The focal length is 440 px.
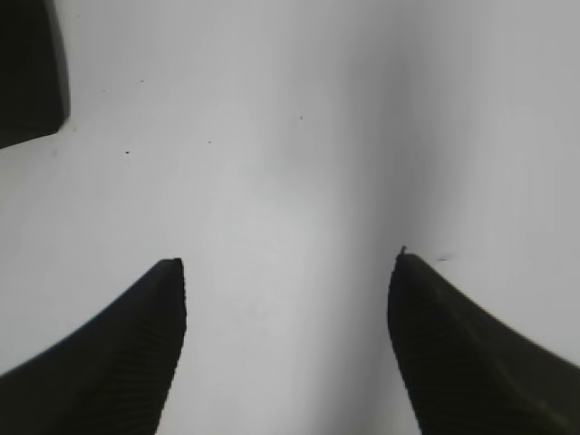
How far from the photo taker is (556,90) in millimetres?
286

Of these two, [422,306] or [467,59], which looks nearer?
[422,306]

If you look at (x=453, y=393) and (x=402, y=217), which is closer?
(x=453, y=393)

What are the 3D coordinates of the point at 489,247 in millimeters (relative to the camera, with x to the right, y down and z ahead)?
(137, 32, 310)

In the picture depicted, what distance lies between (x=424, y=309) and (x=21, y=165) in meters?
0.330

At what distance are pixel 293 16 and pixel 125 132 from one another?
5.56 inches

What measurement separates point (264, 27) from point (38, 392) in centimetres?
27.1

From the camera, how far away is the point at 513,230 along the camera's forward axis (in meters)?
0.306

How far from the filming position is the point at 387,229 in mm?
314

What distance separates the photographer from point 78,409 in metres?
0.062

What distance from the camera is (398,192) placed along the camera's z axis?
308 mm

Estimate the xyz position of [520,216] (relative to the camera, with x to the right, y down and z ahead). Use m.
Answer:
(0.155, 0.010, 0.304)

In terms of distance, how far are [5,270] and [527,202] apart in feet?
1.270

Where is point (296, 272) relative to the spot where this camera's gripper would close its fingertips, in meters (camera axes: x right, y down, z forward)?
(0.005, 0.027, 0.205)

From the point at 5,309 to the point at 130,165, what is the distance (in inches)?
6.32

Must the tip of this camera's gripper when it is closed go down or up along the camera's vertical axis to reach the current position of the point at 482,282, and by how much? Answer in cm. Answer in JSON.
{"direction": "down", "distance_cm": 3.2}

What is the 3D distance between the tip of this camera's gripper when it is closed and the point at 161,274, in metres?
0.035

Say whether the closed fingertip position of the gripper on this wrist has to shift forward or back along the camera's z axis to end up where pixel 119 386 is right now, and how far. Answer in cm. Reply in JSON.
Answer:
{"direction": "back", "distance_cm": 4.4}

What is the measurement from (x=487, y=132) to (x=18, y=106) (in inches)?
11.50

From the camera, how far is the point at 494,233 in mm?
308

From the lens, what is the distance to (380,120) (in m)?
0.299

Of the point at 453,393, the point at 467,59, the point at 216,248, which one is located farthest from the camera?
the point at 216,248

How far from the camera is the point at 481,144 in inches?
11.68

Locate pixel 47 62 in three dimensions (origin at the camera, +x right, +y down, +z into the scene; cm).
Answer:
(-15.9, -9.1, 29.3)

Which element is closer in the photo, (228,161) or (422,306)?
(422,306)

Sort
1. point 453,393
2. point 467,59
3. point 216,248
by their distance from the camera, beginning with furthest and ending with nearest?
1. point 216,248
2. point 467,59
3. point 453,393

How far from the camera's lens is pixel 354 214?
314 millimetres
